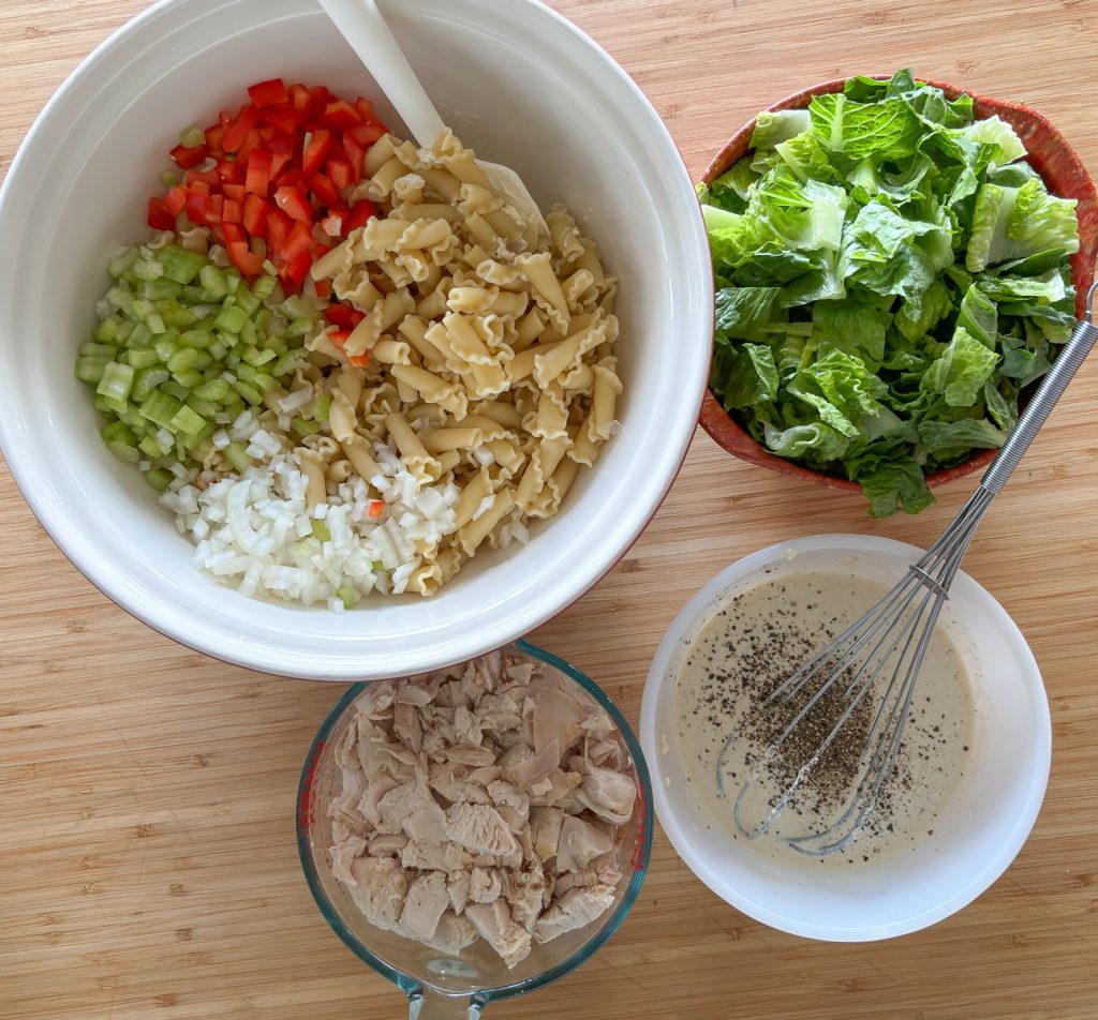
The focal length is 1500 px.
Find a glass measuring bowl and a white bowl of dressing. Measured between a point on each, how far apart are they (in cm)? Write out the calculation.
Glass measuring bowl: pixel (472, 963), depth ≈ 62.5 cm
White bowl of dressing: pixel (907, 858), depth ≈ 64.8 cm
Gap in the image plane ≈ 19.1 cm
Depth gap = 64.8 - 62.5 = 2.3 cm
Total distance = √(gap in the image plane² + depth gap²) = √(19.1² + 2.3²) = 19.2 cm
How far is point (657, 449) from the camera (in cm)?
54.3
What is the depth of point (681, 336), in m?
0.540
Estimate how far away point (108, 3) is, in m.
0.629
